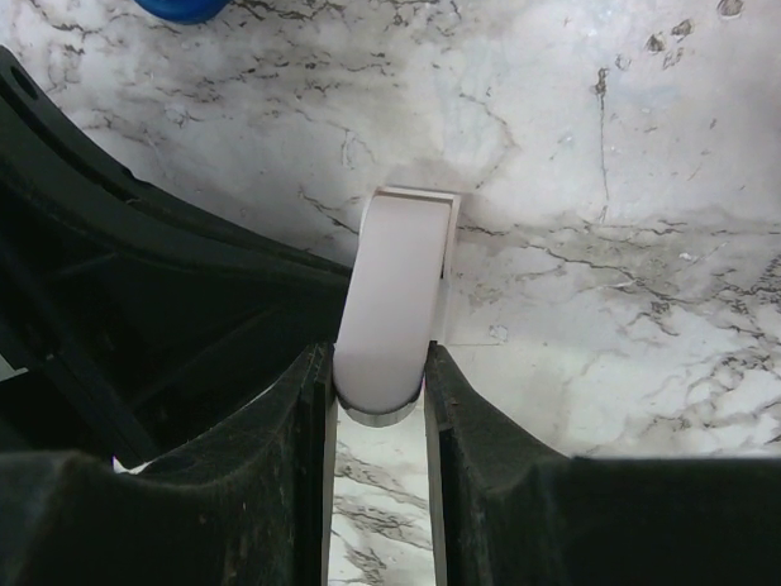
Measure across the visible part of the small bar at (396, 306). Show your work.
True size ≈ 2.3 cm
Edges: (346, 295), (435, 315)
Size in the image = √((435 − 346)² + (315 − 295)²) = 91 px
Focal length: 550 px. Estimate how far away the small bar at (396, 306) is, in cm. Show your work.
Depth = focal length × true size / size in the image = 550 × 2.3 / 91 = 13.9 cm
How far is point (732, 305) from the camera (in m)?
0.171
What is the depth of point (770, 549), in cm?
3.0
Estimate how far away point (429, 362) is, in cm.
12.6
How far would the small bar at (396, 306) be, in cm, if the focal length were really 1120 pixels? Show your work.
Depth = focal length × true size / size in the image = 1120 × 2.3 / 91 = 28.3 cm
